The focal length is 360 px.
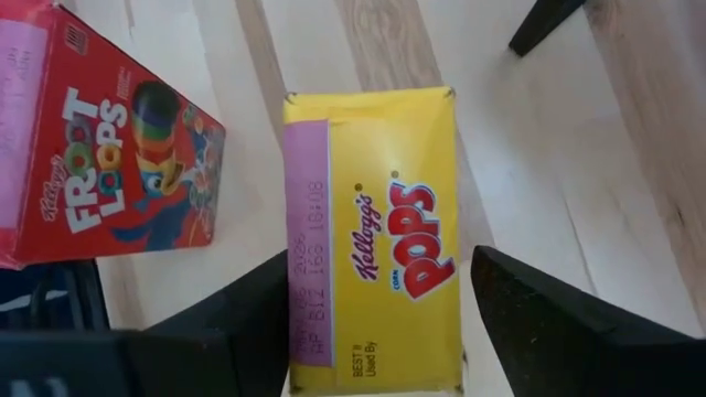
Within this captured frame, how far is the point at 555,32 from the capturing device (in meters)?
0.20

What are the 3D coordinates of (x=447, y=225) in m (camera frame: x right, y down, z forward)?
(0.019, 0.005, 0.074)

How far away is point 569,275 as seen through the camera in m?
0.19

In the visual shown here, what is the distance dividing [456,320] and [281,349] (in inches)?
1.60

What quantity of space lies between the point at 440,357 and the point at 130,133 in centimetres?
13.1

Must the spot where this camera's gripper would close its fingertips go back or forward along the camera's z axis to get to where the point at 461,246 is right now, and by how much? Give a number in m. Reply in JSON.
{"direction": "forward", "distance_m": 0.088}

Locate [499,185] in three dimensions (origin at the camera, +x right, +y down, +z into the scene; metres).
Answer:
(0.079, -0.008, 0.198)

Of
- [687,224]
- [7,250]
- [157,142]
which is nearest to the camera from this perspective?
[7,250]

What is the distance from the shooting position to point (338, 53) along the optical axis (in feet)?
0.70

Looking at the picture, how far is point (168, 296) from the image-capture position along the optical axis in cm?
21.3

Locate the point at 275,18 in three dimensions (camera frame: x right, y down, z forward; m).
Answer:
(-0.050, -0.112, 0.218)

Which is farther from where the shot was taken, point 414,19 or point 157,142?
point 414,19

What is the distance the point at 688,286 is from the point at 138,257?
308mm

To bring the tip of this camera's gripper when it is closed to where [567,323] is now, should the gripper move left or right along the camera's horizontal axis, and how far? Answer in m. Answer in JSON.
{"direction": "right", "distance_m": 0.028}

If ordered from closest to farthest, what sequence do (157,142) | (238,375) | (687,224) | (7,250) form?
(238,375)
(7,250)
(157,142)
(687,224)

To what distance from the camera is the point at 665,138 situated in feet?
0.62

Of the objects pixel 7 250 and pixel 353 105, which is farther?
pixel 7 250

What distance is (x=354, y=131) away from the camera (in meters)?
0.07

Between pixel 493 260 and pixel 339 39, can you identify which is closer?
pixel 493 260

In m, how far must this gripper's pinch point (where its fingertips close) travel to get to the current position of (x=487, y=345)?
0.12

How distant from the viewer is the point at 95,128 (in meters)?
0.12

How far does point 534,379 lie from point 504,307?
0.054 ft

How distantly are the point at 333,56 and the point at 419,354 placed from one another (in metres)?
0.18

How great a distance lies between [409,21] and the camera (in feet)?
0.69

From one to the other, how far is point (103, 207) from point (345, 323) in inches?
3.99

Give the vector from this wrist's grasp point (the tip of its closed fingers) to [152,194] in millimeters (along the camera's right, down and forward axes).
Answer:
(-96, -21, 40)

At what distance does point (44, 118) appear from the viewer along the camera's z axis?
0.10m
